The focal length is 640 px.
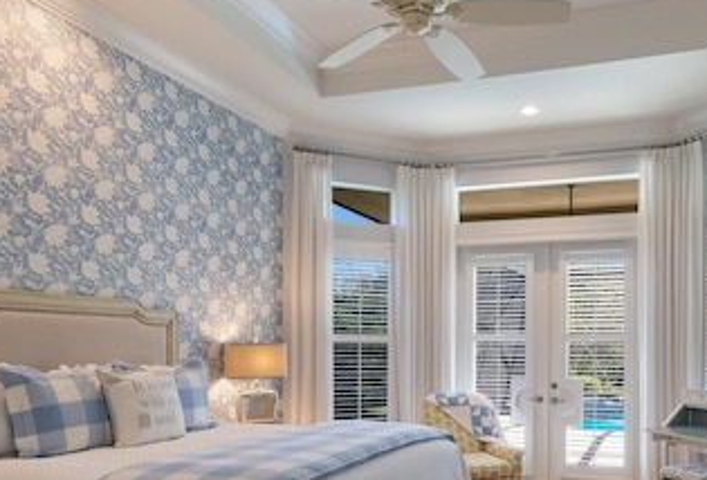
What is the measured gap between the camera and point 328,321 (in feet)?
17.9

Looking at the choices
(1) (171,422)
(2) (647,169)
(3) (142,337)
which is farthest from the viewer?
(2) (647,169)

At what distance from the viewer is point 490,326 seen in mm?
5637

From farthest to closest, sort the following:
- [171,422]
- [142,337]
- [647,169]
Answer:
[647,169]
[142,337]
[171,422]

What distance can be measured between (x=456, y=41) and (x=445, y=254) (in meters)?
2.74

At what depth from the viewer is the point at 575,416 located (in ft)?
17.0

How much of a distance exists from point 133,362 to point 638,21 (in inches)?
145

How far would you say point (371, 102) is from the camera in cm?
496

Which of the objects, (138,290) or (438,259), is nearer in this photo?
(138,290)

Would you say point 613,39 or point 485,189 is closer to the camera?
point 613,39

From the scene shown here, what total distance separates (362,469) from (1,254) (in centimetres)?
210

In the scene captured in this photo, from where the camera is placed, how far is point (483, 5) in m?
2.87

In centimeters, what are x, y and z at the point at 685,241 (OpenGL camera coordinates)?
(260, 0, -474)

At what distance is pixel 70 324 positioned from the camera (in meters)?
3.57

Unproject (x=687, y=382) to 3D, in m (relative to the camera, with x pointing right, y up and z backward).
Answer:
(2.59, -1.09, -4.54)

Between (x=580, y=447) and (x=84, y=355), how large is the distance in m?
3.85

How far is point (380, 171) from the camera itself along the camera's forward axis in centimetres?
592

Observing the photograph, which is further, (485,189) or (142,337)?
(485,189)

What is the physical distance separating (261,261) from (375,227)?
108 centimetres

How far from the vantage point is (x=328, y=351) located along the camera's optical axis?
5436 millimetres

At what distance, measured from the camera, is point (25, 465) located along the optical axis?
2.44 m

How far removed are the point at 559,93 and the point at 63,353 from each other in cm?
352

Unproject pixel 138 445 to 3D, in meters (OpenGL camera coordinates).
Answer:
(-0.96, -0.95, -3.01)
